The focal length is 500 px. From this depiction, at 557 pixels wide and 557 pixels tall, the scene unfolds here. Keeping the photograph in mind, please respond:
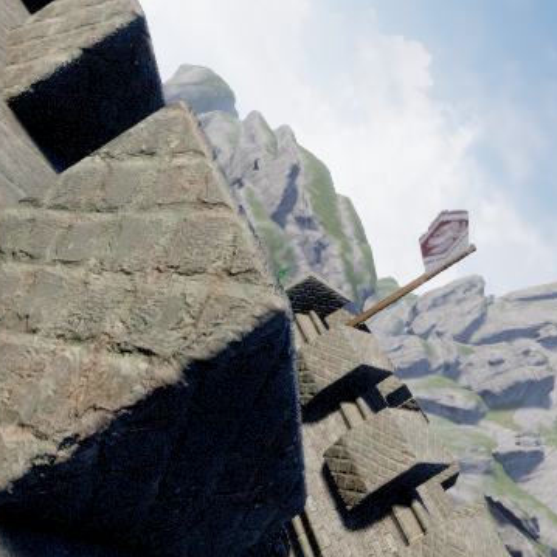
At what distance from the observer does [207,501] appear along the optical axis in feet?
5.87

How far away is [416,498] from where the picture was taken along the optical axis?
986cm

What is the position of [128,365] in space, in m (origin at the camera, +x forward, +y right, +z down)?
(1.40, -0.40, 0.23)

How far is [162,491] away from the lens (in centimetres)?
163

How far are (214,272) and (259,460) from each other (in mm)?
706

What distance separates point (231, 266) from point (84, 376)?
51 centimetres

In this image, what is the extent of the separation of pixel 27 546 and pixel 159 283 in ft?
2.66

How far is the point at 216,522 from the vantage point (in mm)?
1924

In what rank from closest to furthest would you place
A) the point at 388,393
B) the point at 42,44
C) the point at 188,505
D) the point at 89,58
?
the point at 188,505, the point at 89,58, the point at 42,44, the point at 388,393

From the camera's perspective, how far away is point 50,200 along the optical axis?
7.02 ft

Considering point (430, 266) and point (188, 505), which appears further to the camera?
point (430, 266)

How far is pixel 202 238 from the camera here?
5.13 feet

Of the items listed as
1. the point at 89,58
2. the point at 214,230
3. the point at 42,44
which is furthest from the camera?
the point at 42,44

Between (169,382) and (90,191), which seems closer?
(169,382)

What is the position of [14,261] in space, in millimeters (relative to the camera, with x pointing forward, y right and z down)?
(1986, -978, -66)

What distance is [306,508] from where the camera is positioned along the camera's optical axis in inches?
420

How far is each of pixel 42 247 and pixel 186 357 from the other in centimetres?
96

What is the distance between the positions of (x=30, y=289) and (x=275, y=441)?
1000 millimetres

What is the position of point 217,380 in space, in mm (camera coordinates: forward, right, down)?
(1352, -153, 273)

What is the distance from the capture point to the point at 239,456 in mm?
1660

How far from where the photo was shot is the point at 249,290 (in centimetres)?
135

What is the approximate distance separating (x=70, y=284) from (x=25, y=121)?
78.8 inches

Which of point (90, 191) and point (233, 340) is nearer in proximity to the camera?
point (233, 340)
